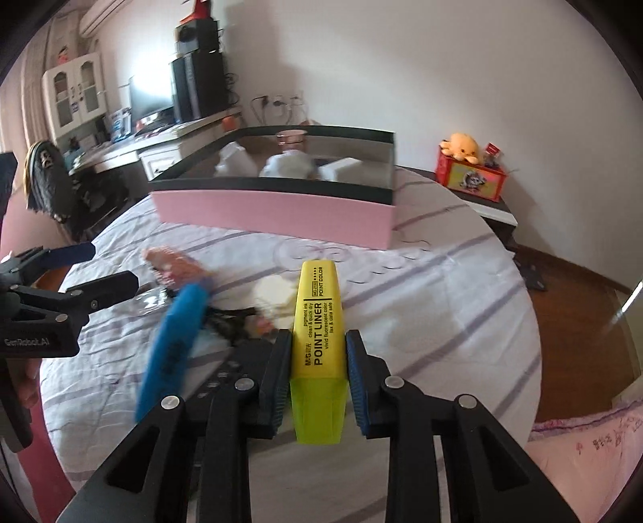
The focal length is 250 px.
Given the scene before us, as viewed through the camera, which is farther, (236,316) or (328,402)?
(236,316)

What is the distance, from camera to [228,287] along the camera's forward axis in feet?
0.62

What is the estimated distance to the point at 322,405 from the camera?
0.308 ft

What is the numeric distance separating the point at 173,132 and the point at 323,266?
1053mm

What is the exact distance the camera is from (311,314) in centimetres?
11.9

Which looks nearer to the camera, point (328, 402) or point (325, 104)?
point (328, 402)

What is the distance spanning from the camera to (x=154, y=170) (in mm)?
927

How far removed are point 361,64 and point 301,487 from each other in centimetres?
136.7

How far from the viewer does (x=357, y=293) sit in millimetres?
180

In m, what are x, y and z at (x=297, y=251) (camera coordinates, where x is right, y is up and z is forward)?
(-0.017, 0.021, 0.218)

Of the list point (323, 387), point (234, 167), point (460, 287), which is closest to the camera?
point (323, 387)

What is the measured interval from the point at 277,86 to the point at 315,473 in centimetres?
145.0

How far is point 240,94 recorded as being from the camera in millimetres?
1081

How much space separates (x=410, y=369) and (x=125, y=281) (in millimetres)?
183

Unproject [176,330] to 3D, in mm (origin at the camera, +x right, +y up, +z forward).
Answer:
(-87, -34, 134)

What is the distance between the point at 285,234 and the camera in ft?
0.77

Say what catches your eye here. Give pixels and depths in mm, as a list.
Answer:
- pink box (273, 217): 224 mm
- yellow highlighter (317, 318): 117 mm
- red box (472, 177): 904 mm

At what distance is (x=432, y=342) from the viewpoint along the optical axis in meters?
0.15
